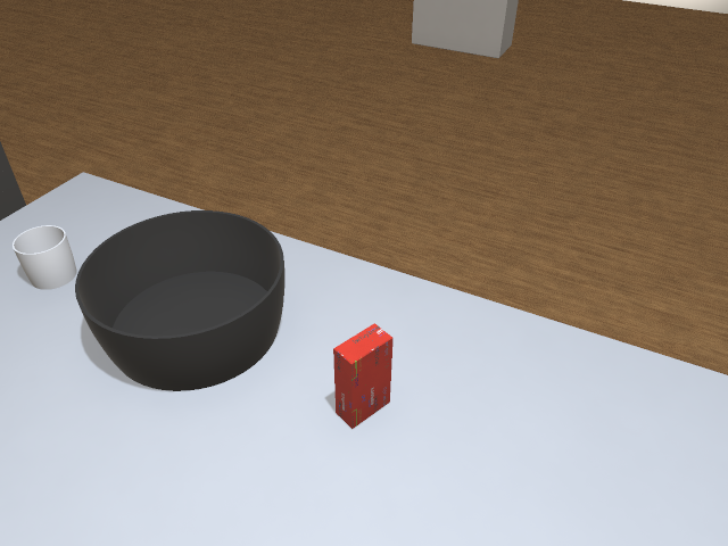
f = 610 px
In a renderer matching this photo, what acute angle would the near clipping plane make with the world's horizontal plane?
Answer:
51 deg
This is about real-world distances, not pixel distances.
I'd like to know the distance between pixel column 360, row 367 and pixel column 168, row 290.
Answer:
0.266 m
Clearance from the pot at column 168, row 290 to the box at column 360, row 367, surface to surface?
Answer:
0.084 m
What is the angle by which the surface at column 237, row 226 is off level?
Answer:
88 deg
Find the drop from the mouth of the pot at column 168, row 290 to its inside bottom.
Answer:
0.071 m
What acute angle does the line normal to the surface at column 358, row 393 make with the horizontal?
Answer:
0 deg
